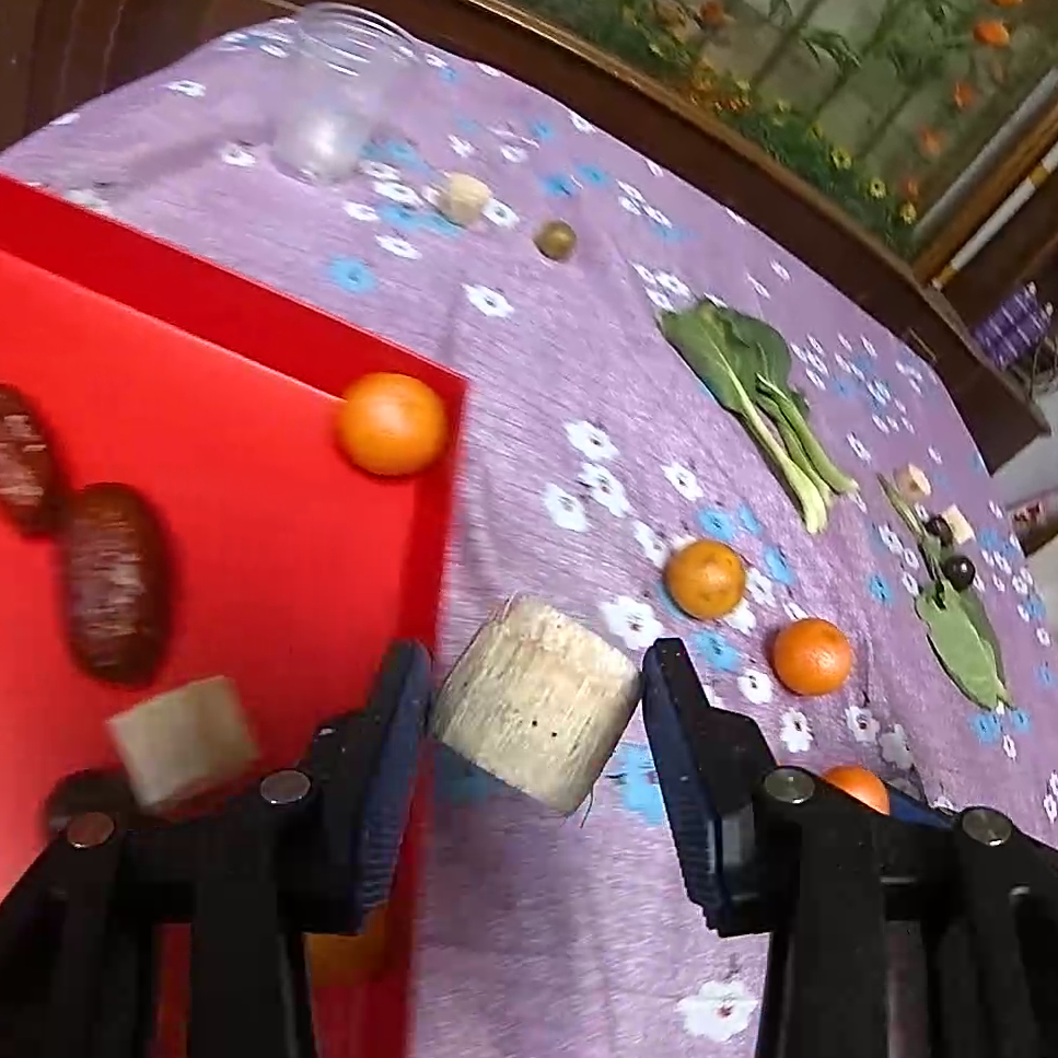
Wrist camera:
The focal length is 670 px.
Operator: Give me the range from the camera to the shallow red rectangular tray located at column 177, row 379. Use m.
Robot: roughly 0.204 meters
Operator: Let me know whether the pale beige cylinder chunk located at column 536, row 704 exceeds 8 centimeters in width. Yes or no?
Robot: no
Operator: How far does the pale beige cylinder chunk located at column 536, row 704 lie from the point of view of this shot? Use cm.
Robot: roughly 11.4 centimeters
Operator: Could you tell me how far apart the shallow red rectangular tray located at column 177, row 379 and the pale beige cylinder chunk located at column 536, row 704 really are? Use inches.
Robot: roughly 6.6 inches
